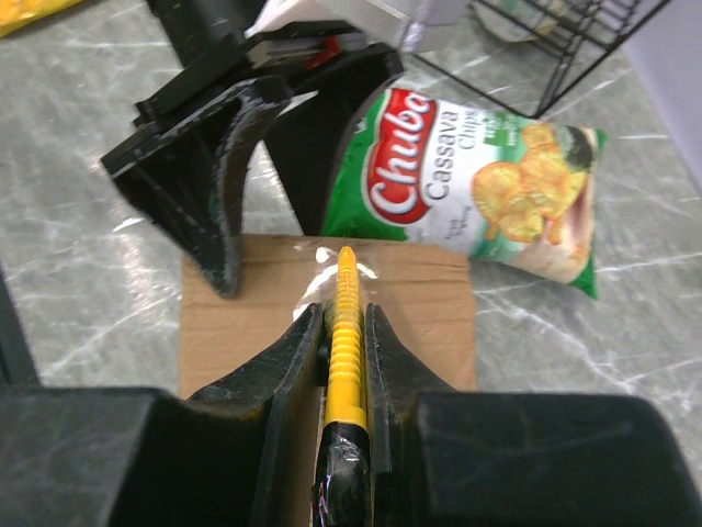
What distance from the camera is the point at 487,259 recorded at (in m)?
0.41

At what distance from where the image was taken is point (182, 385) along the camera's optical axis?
0.22 meters

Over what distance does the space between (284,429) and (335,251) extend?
0.589 feet

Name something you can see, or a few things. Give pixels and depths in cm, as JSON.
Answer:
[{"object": "yellow utility knife", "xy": [347, 275], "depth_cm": 15.9}]

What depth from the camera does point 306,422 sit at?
0.301ft

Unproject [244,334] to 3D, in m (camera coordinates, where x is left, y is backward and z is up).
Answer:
(0.061, -0.230, -0.039)

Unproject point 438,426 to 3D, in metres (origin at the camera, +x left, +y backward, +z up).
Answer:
(-0.006, -0.032, -0.012)

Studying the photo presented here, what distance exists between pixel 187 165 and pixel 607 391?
0.45 meters

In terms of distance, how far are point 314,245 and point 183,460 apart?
0.675ft

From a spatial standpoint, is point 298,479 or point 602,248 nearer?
point 298,479

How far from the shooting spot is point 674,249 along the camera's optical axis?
480 mm

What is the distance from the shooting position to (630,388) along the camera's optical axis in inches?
17.55

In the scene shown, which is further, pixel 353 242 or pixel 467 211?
pixel 467 211

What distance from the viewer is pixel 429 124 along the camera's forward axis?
379mm

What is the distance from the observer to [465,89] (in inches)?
18.80

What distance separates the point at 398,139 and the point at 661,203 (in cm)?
33.4

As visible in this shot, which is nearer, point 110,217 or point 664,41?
point 110,217

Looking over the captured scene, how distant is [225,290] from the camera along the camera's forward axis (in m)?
0.22
